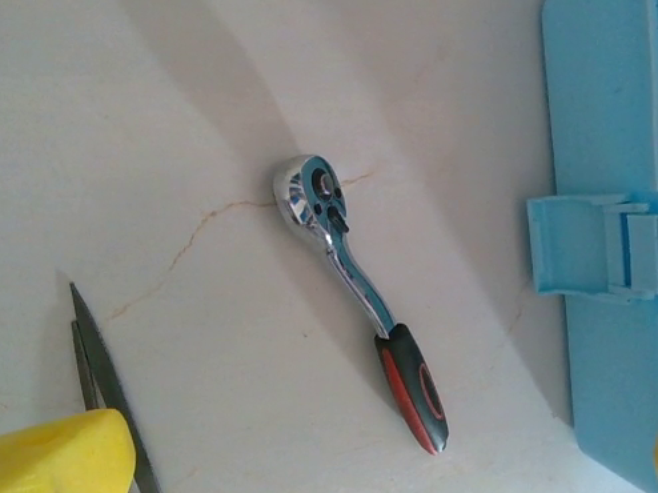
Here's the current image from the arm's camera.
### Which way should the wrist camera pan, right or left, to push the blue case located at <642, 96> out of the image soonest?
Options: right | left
left

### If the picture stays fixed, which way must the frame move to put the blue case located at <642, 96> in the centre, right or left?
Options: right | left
right

